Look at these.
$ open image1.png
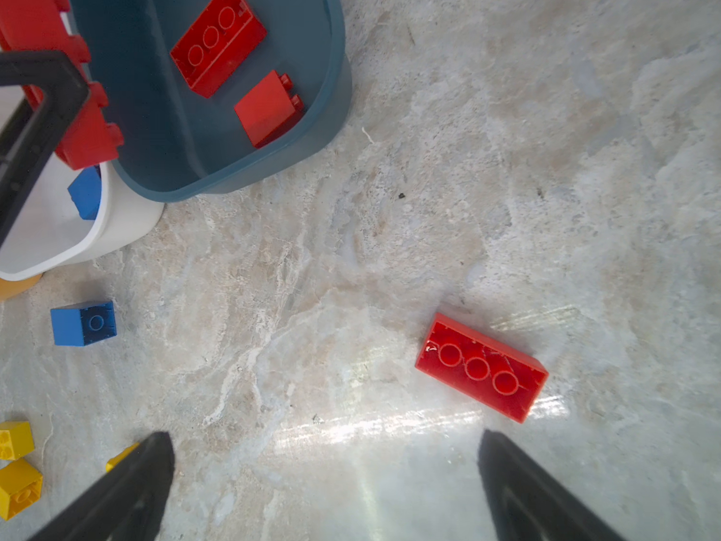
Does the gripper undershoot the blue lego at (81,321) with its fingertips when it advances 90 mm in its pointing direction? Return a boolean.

True

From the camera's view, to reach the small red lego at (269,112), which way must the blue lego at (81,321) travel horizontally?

Right.

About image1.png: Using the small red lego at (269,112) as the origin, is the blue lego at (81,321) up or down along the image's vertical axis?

Down.

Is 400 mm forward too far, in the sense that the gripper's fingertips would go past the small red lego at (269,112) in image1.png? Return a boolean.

True

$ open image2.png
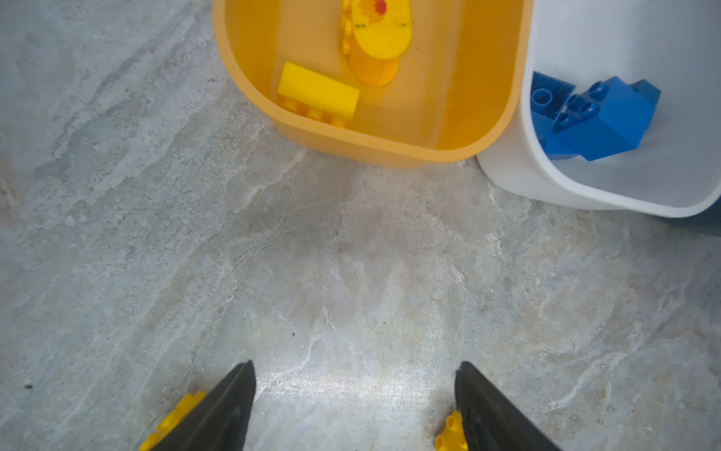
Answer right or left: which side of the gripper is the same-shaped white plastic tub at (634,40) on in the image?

Right.

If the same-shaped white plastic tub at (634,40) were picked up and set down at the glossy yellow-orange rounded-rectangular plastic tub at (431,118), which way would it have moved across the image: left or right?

Left.

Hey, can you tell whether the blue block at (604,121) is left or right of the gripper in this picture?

Right.

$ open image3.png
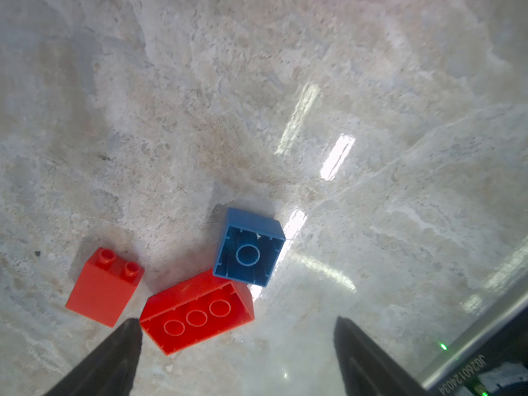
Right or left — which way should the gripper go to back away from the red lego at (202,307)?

Right.

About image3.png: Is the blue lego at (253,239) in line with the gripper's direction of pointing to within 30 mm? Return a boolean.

True

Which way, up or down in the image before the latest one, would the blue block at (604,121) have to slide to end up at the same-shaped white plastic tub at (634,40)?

Up.

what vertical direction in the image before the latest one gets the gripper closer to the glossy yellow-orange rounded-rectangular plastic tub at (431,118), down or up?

Up.

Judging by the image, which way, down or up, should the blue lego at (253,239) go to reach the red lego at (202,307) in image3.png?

Down.

